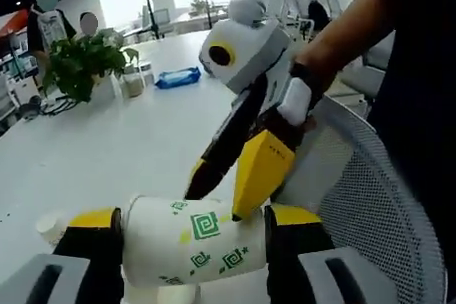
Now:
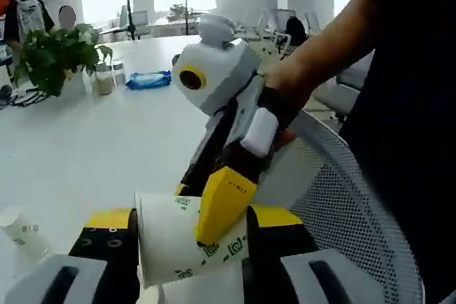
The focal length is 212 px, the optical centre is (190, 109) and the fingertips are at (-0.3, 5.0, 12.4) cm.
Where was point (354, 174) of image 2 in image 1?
[383, 160]
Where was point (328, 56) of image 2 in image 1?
[352, 35]
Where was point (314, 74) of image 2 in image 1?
[340, 53]
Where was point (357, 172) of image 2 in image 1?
[385, 158]
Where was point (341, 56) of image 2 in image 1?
[365, 35]
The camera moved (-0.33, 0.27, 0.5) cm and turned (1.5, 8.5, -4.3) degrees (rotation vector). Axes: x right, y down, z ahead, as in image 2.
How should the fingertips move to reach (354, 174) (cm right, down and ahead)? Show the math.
Same point in image 1: (383, 160)
Lens distortion: too large to triangulate
Depth ≈ 17.1 cm
Right of the camera ≈ 17.8 cm
Down from the camera ≈ 7.1 cm
Offset = (right, down, depth) - fingertips = (17.8, 7.1, 17.1) - (-0.3, 5.0, 12.4) = (18.1, 2.1, 4.7) cm
Between the fingers? no
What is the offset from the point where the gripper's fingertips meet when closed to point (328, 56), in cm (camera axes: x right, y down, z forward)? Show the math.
Same point in image 1: (352, 35)
Lens distortion: too large to triangulate
Depth ≈ 21.9 cm
Right of the camera ≈ 17.3 cm
Down from the camera ≈ -6.7 cm
Offset = (right, down, depth) - fingertips = (17.3, -6.7, 21.9) - (-0.3, 5.0, 12.4) = (17.6, -11.7, 9.5) cm
Between the fingers? no
